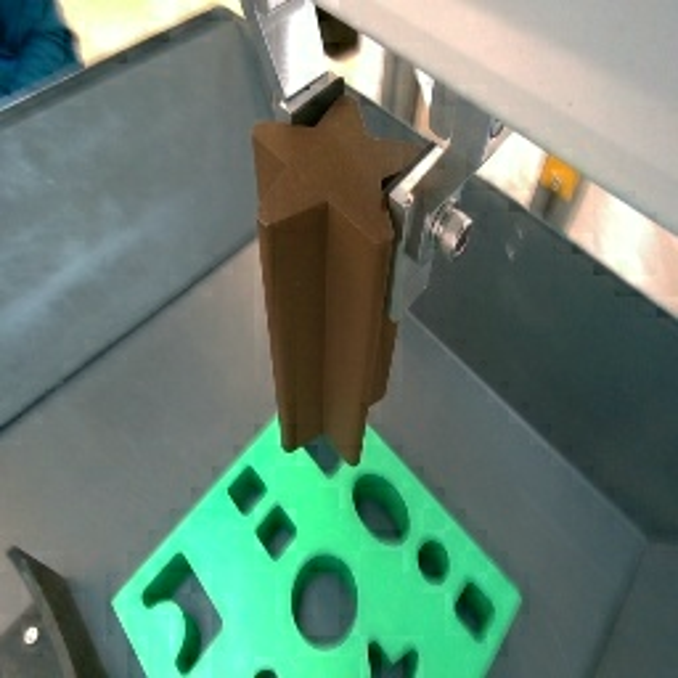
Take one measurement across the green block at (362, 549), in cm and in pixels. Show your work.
Real size ≈ 26.5 cm
Opposite edges: (157, 549), (480, 549)
Apparent size = 480 - 157 = 323 px
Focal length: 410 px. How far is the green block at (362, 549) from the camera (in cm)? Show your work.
Distance from the camera = focal length × real size / apparent size = 410 × 26.5 / 323 = 33.6 cm
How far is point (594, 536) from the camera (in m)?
0.390
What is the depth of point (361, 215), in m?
0.109
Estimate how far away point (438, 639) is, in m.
0.309
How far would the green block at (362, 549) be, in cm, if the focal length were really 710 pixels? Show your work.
Distance from the camera = focal length × real size / apparent size = 710 × 26.5 / 323 = 58.3 cm
